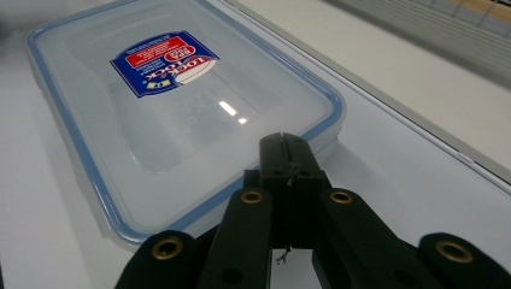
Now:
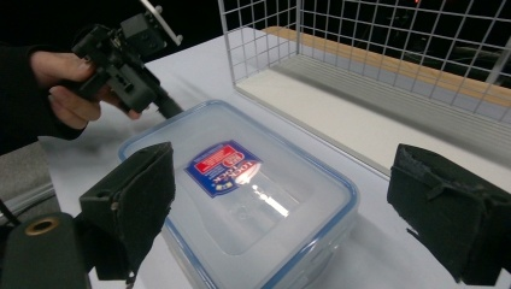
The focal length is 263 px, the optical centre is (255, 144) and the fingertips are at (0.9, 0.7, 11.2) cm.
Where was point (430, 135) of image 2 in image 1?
[447, 59]
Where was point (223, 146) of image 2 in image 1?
[170, 37]
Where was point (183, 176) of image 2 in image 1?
[107, 70]
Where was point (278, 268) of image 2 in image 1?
[214, 192]
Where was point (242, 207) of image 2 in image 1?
[178, 112]
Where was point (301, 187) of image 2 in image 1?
[266, 93]
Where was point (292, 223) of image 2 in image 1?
[243, 138]
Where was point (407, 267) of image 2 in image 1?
[387, 207]
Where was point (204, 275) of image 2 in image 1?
[102, 193]
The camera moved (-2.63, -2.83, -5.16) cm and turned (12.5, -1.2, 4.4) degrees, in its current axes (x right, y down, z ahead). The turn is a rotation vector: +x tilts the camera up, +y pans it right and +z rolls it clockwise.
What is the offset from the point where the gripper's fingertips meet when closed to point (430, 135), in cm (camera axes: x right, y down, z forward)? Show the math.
Match in image 1: (447, 59)
Lens distortion: small
Without the rotation = (447, 59) rotated by (-12.5, 1.2, -4.4) degrees = (441, 104)
Shift in y = 104 - 135 = -31 px
Pixels from centre = 104 - 144 = -40 px
Depth = (focal length * move down - pixels from centre * move ahead) / shift = (263 * (-2.83) - (-40) * (-5.16)) / (-31) = (-744.29 - 206.4) / (-31) = -950.69 / (-31) = 30.7 cm
Right of the camera ≈ 20.8 cm
Down from the camera ≈ -1.0 cm
From the fingertips = (right, down, depth) - fingertips = (20.8, -1.0, 30.7) - (0.9, 0.7, 11.2) = (19.9, -1.7, 19.5) cm
Between the fingers? no
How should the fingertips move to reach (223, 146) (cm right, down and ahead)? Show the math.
Match in image 1: (170, 37)
Lens distortion: small
Without the rotation = (170, 37) rotated by (-12.5, 1.2, -4.4) degrees = (175, 106)
Shift in x = 175 - 223 = -48 px
Pixels from centre = 175 - 255 = -80 px
Depth = (focal length * move right - pixels from centre * move ahead) / shift = (263 * (-2.63) - (-80) * (-5.16)) / (-48) = (-691.69 - 412.8) / (-48) = -1104.49 / (-48) = 23.0 cm
Right of the camera = (x - centre x) * depth / focal length = (223 - 255) * 23.0 / 263 = -2.8 cm
Down from the camera = (y - centre y) * depth / focal length = (146 - 144) * 23.0 / 263 = 0.2 cm
From the fingertips = (right, down, depth) - fingertips = (-2.8, 0.2, 23.0) - (0.9, 0.7, 11.2) = (-3.7, -0.5, 11.8) cm
Between the fingers? no
